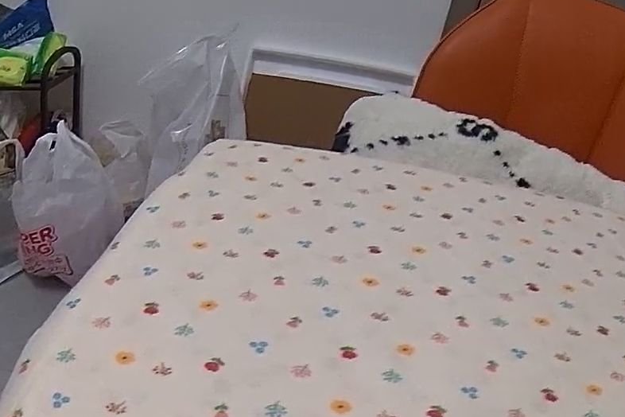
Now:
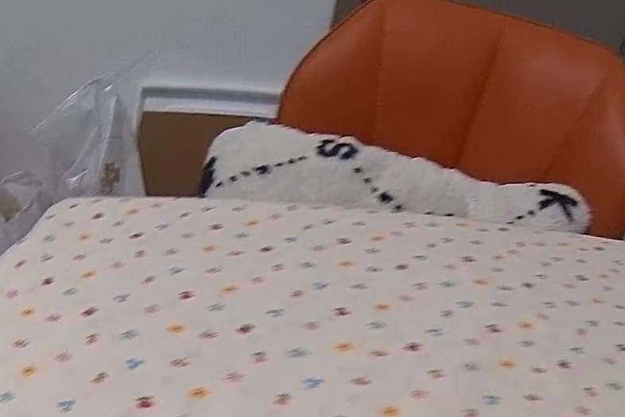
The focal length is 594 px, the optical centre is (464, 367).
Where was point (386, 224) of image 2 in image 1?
[554, 208]
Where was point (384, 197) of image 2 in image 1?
[522, 183]
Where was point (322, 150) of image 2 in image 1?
[462, 128]
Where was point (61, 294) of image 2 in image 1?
[235, 232]
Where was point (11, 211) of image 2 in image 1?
[108, 157]
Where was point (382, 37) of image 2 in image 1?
[525, 24]
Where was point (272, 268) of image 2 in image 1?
[457, 235]
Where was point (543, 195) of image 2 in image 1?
out of view
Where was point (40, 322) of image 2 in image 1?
[216, 257]
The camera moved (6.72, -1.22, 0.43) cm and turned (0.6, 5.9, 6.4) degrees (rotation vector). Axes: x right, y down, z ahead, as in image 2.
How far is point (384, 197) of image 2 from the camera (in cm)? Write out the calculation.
In image 1: (522, 183)
Lens distortion: too large to triangulate
Depth by eye ≈ 66.8 cm
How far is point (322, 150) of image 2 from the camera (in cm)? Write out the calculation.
In image 1: (462, 128)
Lens distortion: too large to triangulate
Depth by eye ≈ 65.5 cm
